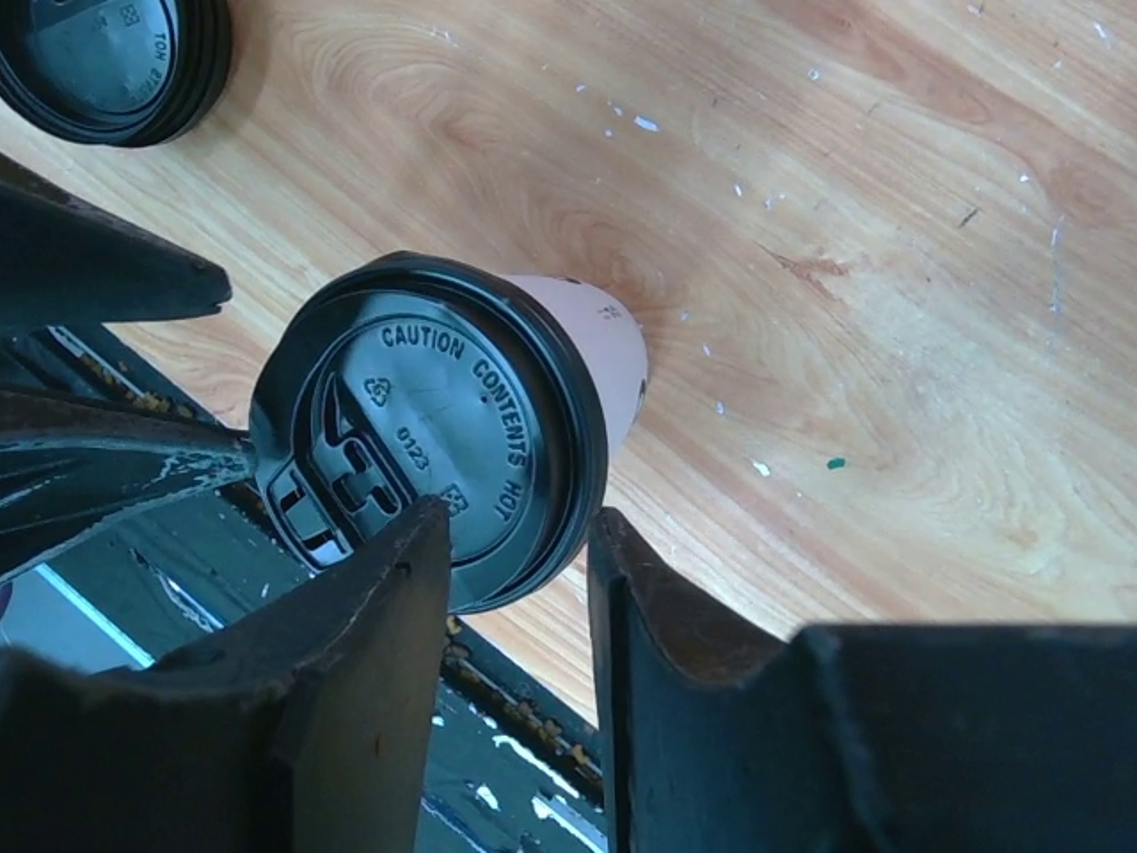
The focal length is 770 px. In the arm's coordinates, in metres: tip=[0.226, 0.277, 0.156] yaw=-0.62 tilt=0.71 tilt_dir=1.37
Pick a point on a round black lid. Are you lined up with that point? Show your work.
Round black lid: pixel (107, 70)
Spot straight below the gripper: (546, 488)
Offset right in the picture ≈ -0.210 m
Offset up in the picture ≈ 0.118 m
Picture right, in the arm's axes = (cos(yaw), sin(yaw)) = (cos(-0.62), sin(-0.62)) = (0.814, -0.581)
Picture up, in the arm's axes = (-sin(yaw), cos(yaw)) = (0.581, 0.814)
Move = offset right · picture right + offset up · picture up = -0.210 · (0.814, -0.581) + 0.118 · (0.581, 0.814) = (-0.102, 0.218) m
New position = tip + move = (0.226, 0.277) + (-0.102, 0.218) = (0.124, 0.495) m
Distance to move = √((-0.102)² + 0.218²) = 0.241 m
Lined up (within 0.02 m)? 0.241 ≥ 0.02, so no
